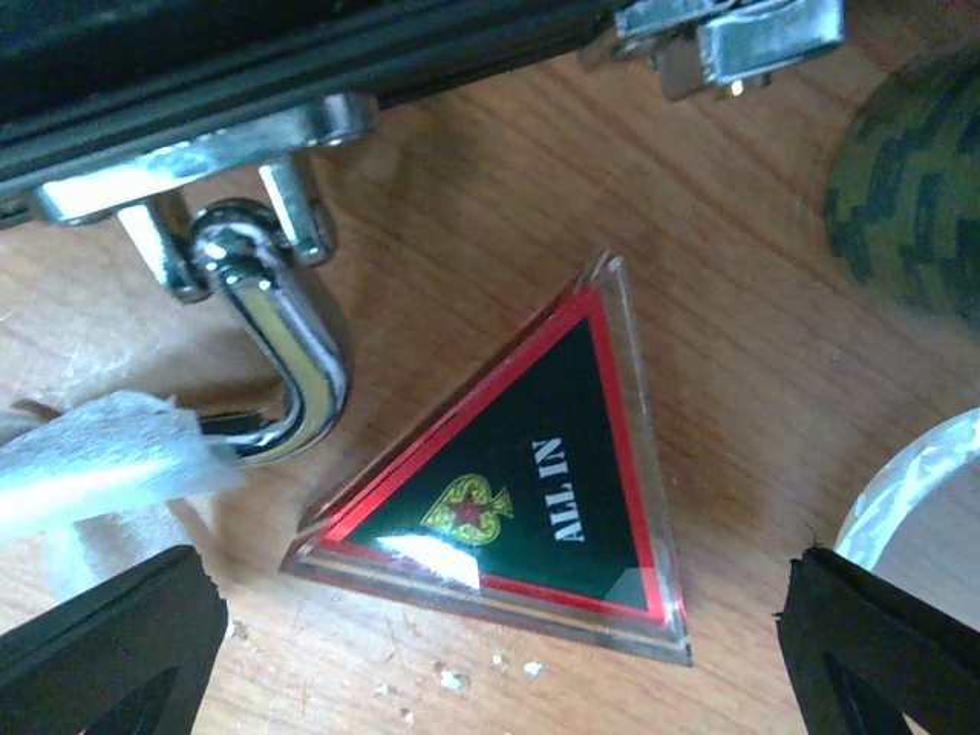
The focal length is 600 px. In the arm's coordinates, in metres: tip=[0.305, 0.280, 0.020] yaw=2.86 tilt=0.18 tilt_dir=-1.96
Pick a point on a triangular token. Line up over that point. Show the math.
Triangular token: pixel (515, 509)
Spot straight below the gripper: (497, 564)
Offset right in the image ~ 0.003 m
Offset up in the image ~ 0.010 m
Image right, in the arm's axes = (cos(yaw), sin(yaw)) = (cos(2.86), sin(2.86)) = (-0.961, 0.278)
Image up, in the arm's axes = (-sin(yaw), cos(yaw)) = (-0.278, -0.961)
Move = offset right * image right + offset up * image up = 0.003 * (-0.961, 0.278) + 0.010 * (-0.278, -0.961) = (-0.006, -0.009) m
Target = tip + move = (0.305, 0.280) + (-0.006, -0.009) = (0.299, 0.271) m
Length of the move = sqrt((-0.006)**2 + (-0.009)**2) = 0.011 m
Lined up before moving (within 0.02 m)? 0.011 < 0.02, so yes
